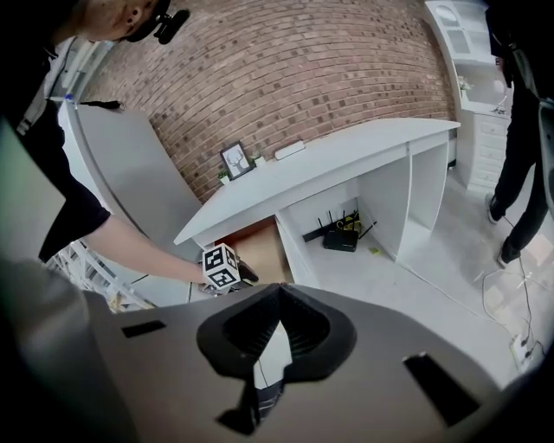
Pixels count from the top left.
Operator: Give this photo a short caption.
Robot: Opening a white desk's drawer
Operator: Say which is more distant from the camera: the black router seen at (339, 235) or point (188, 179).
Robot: black router seen at (339, 235)
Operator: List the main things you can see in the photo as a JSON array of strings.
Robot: ["white desk", "open drawer", "brick-patterned wall", "framed picture", "black router", "cube with black and white markers", "people", "power strip", "white cabinet"]
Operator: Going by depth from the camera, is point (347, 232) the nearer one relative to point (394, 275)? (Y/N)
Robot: N.
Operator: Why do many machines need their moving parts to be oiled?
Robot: Oil reduces friction between the parts, so they run smoothly and wear out more slowly.
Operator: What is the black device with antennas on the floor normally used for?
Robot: It is normally used to share an internet connection with nearby devices, often over Wi-Fi.
